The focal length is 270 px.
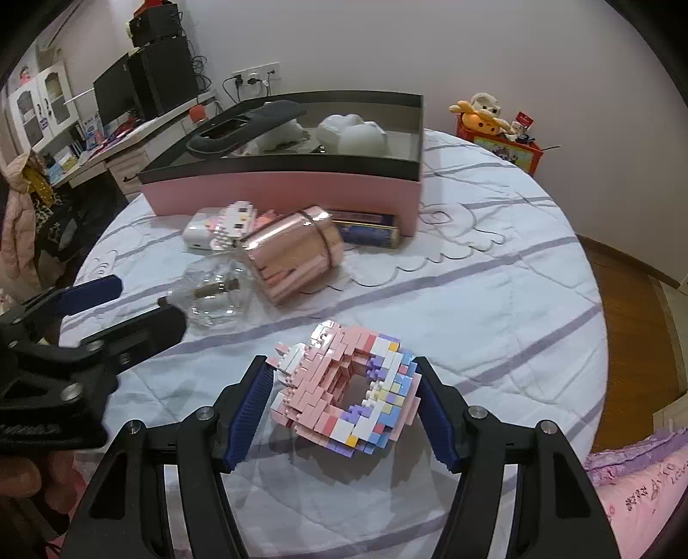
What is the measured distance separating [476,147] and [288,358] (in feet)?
1.159

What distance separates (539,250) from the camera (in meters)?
0.170

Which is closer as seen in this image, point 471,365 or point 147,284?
point 471,365

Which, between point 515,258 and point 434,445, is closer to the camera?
point 434,445

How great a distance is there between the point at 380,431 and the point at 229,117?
43.2cm

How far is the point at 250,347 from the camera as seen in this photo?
14.5cm

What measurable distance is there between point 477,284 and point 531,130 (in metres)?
1.235

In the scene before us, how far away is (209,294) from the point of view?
15.7cm

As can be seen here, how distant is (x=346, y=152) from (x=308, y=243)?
124 millimetres

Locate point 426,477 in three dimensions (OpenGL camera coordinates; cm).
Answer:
(4.1, -8.5, -9.6)

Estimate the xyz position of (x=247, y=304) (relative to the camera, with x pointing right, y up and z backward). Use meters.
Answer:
(-0.058, -0.006, -0.163)

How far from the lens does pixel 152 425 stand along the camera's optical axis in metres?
0.115

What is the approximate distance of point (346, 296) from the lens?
161mm

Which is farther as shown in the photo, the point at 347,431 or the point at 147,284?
the point at 147,284

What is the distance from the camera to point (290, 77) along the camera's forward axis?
2.855ft

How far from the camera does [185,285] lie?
166mm

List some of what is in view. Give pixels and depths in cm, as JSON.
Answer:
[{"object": "pink brick model", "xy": [344, 395], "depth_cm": 11.1}, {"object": "white quilt", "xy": [494, 310], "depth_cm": 14.5}, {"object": "dark blue tin", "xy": [369, 227], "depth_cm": 17.5}]

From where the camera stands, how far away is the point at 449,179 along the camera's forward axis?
23.2cm
